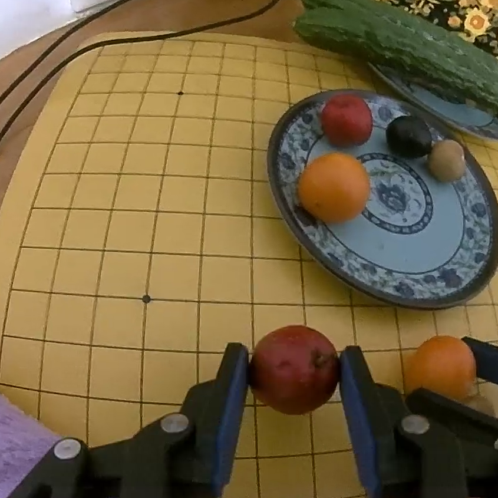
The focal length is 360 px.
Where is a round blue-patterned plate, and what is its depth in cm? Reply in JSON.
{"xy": [424, 244], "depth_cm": 19.0}
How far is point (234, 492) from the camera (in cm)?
12.3
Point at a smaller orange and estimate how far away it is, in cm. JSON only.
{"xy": [441, 366], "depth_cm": 14.0}
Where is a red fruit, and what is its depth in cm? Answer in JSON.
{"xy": [293, 366], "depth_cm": 10.9}
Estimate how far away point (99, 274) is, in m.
0.148
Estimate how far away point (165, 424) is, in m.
0.076
